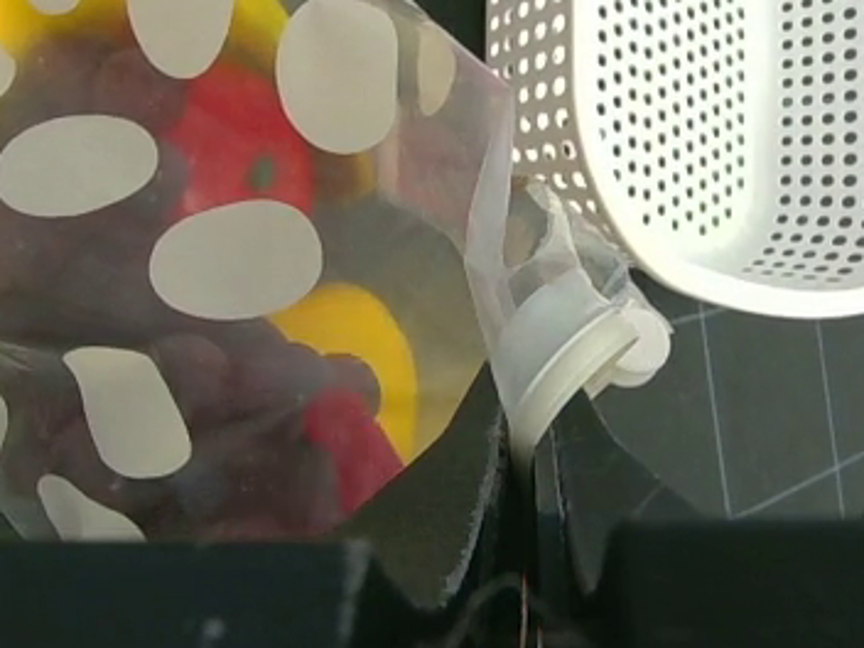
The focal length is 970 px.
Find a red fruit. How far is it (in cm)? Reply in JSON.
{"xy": [234, 133], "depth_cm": 19.7}
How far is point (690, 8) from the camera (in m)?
0.501
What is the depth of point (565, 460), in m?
0.100
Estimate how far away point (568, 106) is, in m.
0.333
